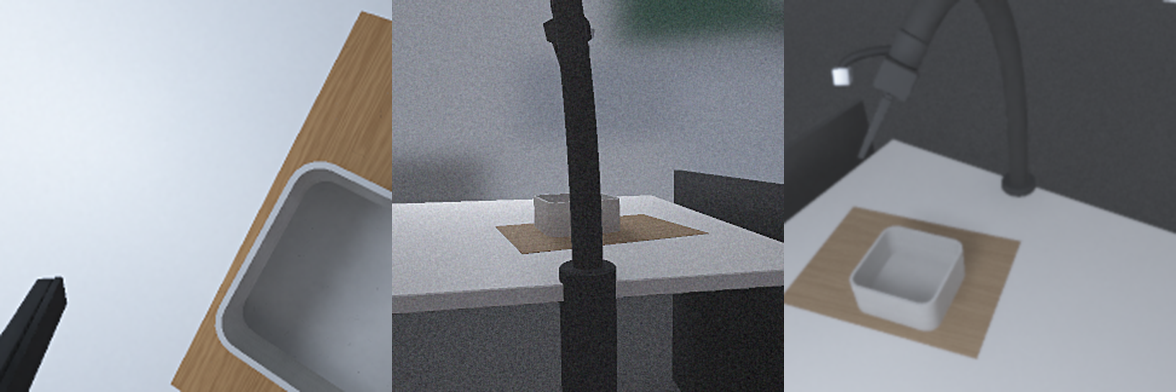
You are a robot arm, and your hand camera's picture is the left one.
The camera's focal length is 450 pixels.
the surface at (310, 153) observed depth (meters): 0.46
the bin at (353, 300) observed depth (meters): 0.43
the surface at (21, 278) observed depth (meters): 0.57
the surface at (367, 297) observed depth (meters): 0.43
